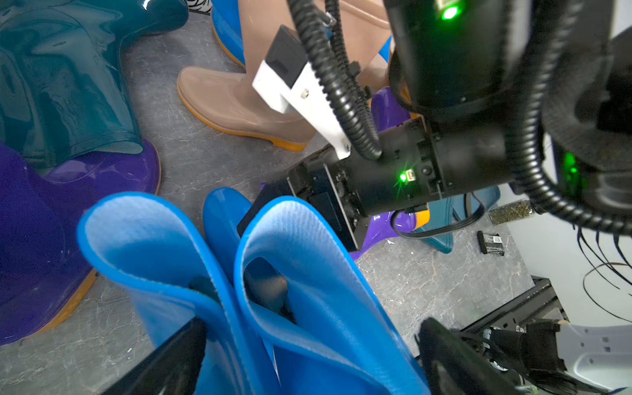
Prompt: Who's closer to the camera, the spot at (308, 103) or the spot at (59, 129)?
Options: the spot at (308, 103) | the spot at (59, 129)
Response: the spot at (308, 103)

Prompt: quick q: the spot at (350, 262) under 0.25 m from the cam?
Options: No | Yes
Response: Yes

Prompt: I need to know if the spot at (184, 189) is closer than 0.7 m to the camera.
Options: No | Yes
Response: Yes

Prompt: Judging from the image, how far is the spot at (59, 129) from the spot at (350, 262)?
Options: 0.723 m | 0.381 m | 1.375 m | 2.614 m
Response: 0.381 m

